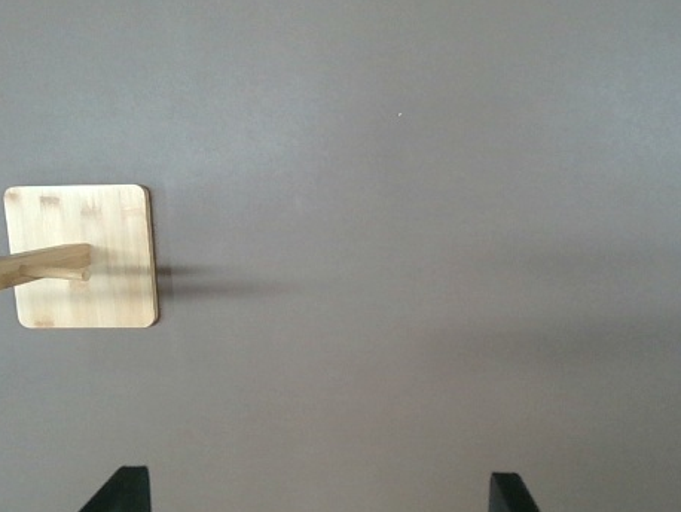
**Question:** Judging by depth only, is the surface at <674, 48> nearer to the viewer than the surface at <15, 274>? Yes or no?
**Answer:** No

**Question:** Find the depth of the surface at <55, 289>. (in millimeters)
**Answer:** 661 mm

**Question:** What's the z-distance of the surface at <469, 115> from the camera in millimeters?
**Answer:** 614 mm

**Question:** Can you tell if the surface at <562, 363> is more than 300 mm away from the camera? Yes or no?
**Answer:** Yes

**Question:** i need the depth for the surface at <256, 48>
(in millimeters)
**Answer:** 621 mm

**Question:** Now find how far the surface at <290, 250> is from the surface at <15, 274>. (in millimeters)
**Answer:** 267 mm

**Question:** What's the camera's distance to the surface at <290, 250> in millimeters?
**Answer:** 644 mm

